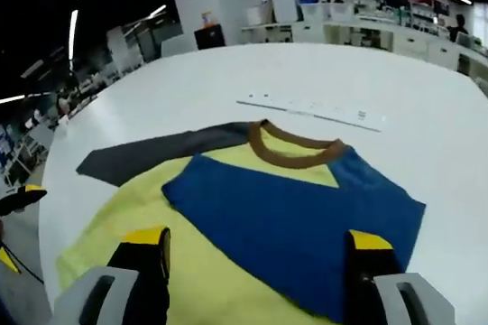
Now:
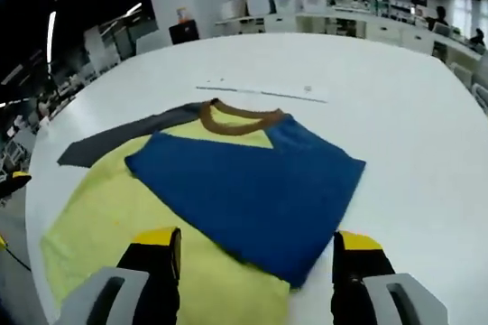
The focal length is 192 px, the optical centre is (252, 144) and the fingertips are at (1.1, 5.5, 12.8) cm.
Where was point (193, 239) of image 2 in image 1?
[247, 286]
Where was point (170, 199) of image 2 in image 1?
[217, 239]
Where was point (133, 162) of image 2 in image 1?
[171, 191]
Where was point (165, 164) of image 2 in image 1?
[213, 199]
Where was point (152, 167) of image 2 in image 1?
[196, 199]
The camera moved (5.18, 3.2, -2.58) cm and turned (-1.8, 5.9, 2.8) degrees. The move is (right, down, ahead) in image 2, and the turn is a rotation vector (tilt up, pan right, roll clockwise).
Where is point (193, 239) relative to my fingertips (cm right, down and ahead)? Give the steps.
Same point in image 1: (247, 286)
Lens distortion: too large to triangulate
Depth by eye ≈ 15.6 cm
Right of the camera ≈ -5.4 cm
Down from the camera ≈ 8.8 cm
From the fingertips = (right, down, depth) − fingertips = (-5.4, 8.8, 15.6) − (1.1, 5.5, 12.8) = (-6.5, 3.3, 2.8) cm
Between the fingers? no
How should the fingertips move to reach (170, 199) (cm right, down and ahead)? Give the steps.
Same point in image 1: (217, 239)
Lens distortion: too large to triangulate
Depth by eye ≈ 18.9 cm
Right of the camera ≈ -8.8 cm
Down from the camera ≈ 6.0 cm
From the fingertips = (right, down, depth) − fingertips = (-8.8, 6.0, 18.9) − (1.1, 5.5, 12.8) = (-9.9, 0.5, 6.1) cm
Between the fingers? no
